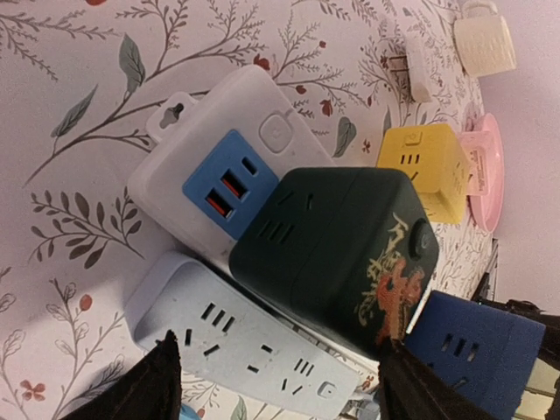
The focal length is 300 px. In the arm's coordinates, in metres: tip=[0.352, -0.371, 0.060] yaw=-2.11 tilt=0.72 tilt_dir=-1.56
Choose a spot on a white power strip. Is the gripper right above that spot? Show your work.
White power strip: pixel (234, 346)
Where the gripper would land: (228, 318)
Error right in the image ≈ 0.002 m
Error up in the image ≈ -0.014 m
Image right, in the arm's axes = (cos(yaw), sin(yaw)) = (cos(-2.11), sin(-2.11)) = (-0.513, -0.858)
Image up, in the arm's axes = (-sin(yaw), cos(yaw)) = (0.858, -0.513)
Move = error right × image right + error up × image up = 0.002 × (-0.513, -0.858) + (-0.014) × (0.858, -0.513) = (-0.013, 0.005) m
Goal = tip + move = (0.352, -0.371) + (-0.013, 0.005) = (0.339, -0.366) m
Distance to move = √((-0.013)² + 0.005²) = 0.014 m
Lined up (within 0.02 m)? 0.014 < 0.02, so yes
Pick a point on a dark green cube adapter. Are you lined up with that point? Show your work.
Dark green cube adapter: pixel (339, 249)
Where the gripper would land: (228, 318)
Error right in the image ≈ 0.009 m
Error up in the image ≈ 0.041 m
Image right, in the arm's axes = (cos(yaw), sin(yaw)) = (cos(-2.11), sin(-2.11)) = (-0.513, -0.858)
Image up, in the arm's axes = (-sin(yaw), cos(yaw)) = (0.858, -0.513)
Move = error right × image right + error up × image up = 0.009 × (-0.513, -0.858) + 0.041 × (0.858, -0.513) = (0.031, -0.029) m
Goal = tip + move = (0.352, -0.371) + (0.031, -0.029) = (0.383, -0.400) m
Distance to move = √(0.031² + (-0.029)²) = 0.042 m
Lined up (within 0.02 m)? 0.042 ≥ 0.02, so no
